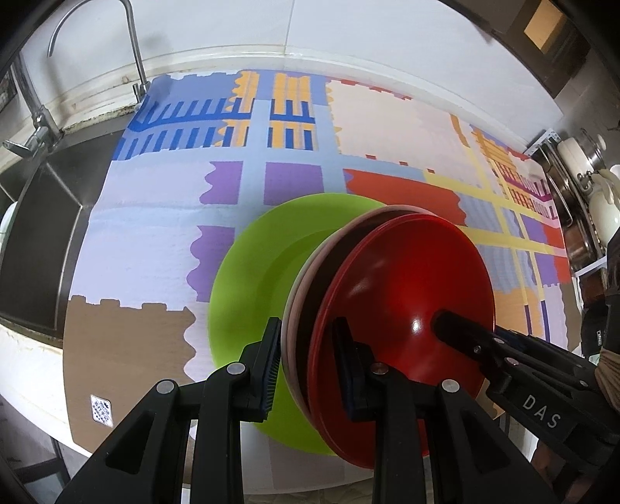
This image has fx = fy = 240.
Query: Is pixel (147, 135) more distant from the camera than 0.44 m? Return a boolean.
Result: false
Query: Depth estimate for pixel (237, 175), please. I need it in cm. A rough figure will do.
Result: In camera coordinates, pixel (237, 175) has a depth of 23 cm.
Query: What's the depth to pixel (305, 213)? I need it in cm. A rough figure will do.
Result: From the viewpoint of this photo, pixel (305, 213) is 20 cm away.
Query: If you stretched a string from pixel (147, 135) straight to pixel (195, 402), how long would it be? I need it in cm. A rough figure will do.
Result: Between pixel (147, 135) and pixel (195, 402), the distance is 33 cm.
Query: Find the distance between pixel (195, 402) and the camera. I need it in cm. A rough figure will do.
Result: Pixel (195, 402) sits 6 cm from the camera.
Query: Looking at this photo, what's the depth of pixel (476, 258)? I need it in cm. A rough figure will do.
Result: The distance from the camera to pixel (476, 258) is 11 cm.
